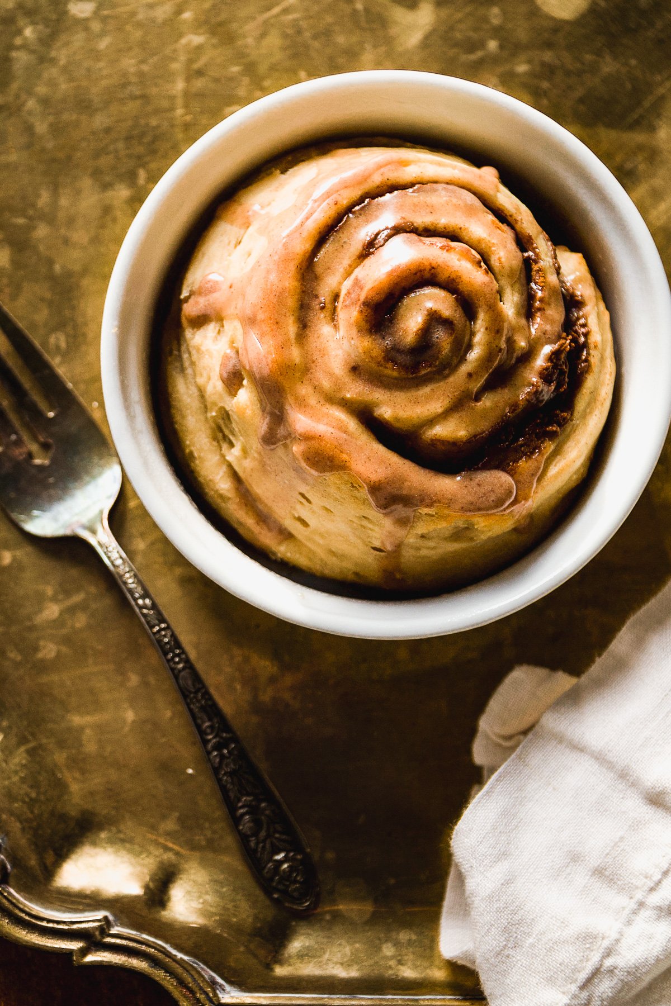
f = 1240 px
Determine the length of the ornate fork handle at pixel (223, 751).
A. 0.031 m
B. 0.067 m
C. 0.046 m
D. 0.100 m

D. 0.100 m

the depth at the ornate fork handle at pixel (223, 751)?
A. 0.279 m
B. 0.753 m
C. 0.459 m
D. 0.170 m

A. 0.279 m

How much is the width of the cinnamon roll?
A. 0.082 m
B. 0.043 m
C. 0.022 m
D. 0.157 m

A. 0.082 m

